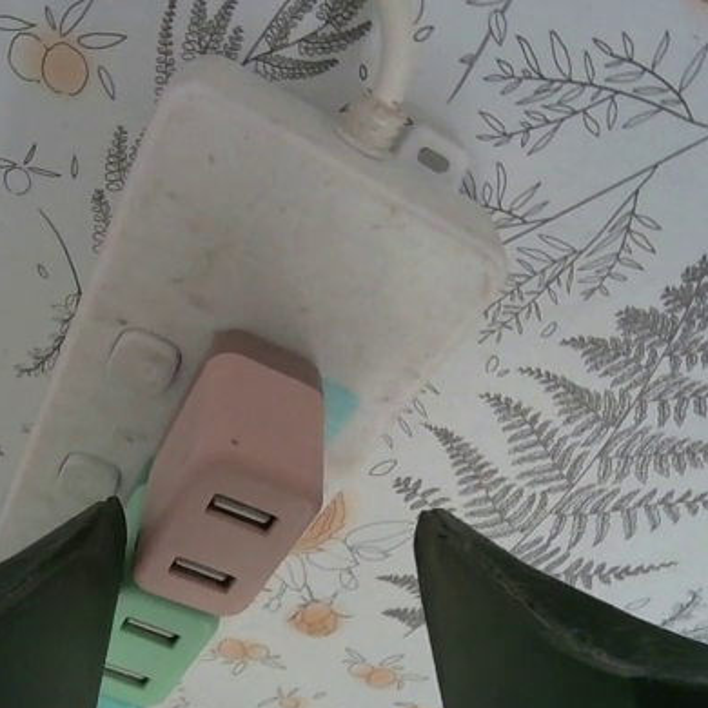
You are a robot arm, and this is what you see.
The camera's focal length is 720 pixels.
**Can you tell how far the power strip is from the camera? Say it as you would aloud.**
six inches

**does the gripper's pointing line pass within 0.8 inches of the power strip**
no

